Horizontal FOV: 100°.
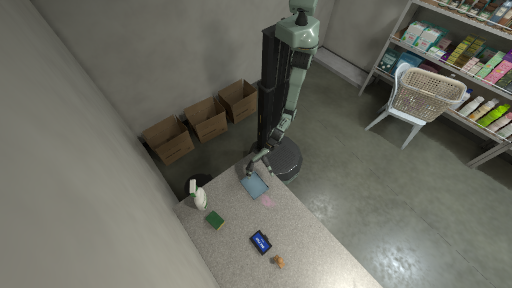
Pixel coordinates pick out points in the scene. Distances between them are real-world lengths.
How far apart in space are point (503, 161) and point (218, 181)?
333.6 cm

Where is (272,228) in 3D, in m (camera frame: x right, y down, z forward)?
(0.093, 0.477, 1.211)

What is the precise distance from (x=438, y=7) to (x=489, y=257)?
2.32 meters

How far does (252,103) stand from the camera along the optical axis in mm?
2746

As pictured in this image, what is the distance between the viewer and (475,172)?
2430 mm

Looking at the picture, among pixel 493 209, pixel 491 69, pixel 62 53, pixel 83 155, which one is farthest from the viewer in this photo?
pixel 493 209

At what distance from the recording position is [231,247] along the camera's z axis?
1.16m

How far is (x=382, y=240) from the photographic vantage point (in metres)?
2.03

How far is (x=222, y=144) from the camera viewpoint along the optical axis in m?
2.62

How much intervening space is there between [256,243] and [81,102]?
1.00 m

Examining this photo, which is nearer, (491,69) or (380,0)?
(491,69)

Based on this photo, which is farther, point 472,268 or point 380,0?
point 380,0

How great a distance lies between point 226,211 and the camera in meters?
1.26

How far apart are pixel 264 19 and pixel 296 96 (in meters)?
1.57

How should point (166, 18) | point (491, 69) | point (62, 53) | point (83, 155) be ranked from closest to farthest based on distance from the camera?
1. point (83, 155)
2. point (62, 53)
3. point (166, 18)
4. point (491, 69)

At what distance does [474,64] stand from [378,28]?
3.961 ft

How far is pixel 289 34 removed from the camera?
43.22 inches

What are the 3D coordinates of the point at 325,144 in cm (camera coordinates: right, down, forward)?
(85.0, 0.6, 262.8)

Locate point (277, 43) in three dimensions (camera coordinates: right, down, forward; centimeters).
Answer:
(12.6, -58.8, 125.7)

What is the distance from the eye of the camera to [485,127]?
7.190ft

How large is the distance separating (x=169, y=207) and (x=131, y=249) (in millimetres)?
890

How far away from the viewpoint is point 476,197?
7.436ft

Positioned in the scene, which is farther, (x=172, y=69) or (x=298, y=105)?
(x=298, y=105)
